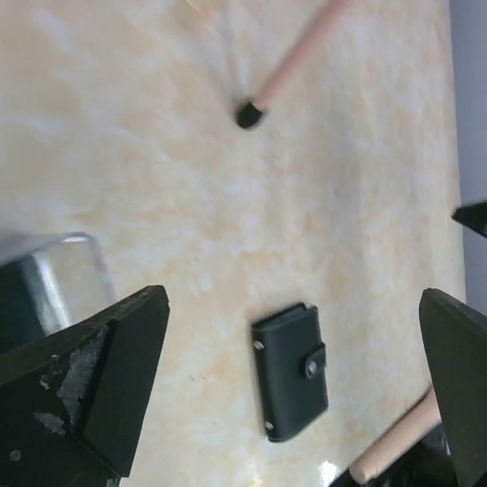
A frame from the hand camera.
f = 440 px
Prompt: how long the floppy black bifold card holder in real life
[centimetres]
Response: 11.2 centimeters

Prompt: Where along the depth axis is the floppy black bifold card holder, counting from the camera? [centimetres]
Response: 38.3 centimeters

